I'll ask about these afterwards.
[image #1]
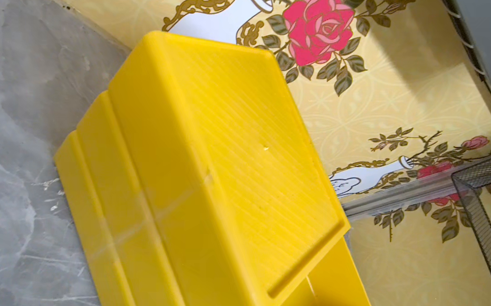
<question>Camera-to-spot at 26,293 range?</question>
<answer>26.3cm.</answer>
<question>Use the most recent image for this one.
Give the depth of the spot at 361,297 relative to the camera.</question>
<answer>34.7cm.</answer>
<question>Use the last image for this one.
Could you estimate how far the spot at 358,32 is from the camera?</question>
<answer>55.8cm.</answer>
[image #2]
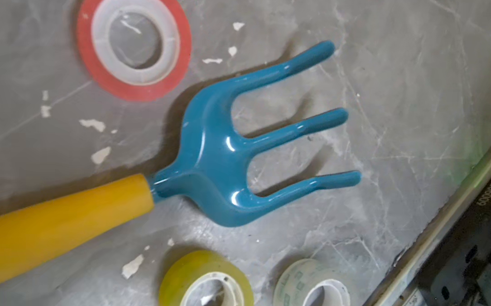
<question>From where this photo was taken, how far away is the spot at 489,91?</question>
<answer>28.3cm.</answer>
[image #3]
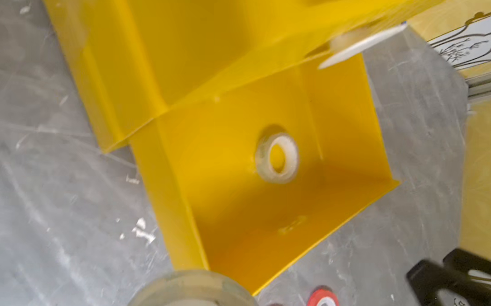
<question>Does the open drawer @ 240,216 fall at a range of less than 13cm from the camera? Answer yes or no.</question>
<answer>No.</answer>
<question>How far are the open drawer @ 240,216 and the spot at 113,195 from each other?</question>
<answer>11.9cm.</answer>
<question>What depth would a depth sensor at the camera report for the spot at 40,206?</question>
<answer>22.4cm.</answer>
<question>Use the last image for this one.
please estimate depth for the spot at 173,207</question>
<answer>17.2cm.</answer>
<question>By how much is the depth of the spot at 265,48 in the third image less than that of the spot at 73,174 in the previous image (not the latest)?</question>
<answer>3.5cm.</answer>
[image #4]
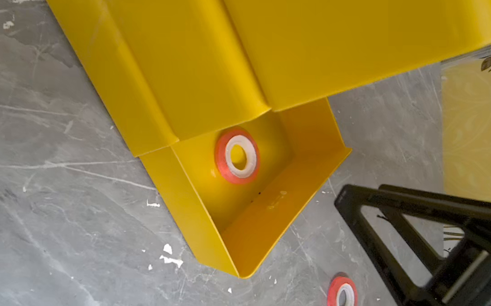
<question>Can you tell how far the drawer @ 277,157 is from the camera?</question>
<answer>36.6cm.</answer>
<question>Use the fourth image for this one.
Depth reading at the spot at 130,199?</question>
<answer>23.9cm.</answer>
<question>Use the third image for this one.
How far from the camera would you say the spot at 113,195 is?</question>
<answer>26.2cm.</answer>
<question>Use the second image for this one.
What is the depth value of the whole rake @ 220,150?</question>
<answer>15.6cm.</answer>
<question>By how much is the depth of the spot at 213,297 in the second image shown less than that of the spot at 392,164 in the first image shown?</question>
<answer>67.9cm.</answer>
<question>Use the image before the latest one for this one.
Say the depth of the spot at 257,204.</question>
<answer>26.5cm.</answer>
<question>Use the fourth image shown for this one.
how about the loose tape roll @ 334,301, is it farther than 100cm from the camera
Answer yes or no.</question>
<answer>No.</answer>
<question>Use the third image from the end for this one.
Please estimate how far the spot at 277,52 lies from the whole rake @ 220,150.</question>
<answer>6.7cm.</answer>
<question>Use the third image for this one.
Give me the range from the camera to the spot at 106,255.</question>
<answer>25.2cm.</answer>
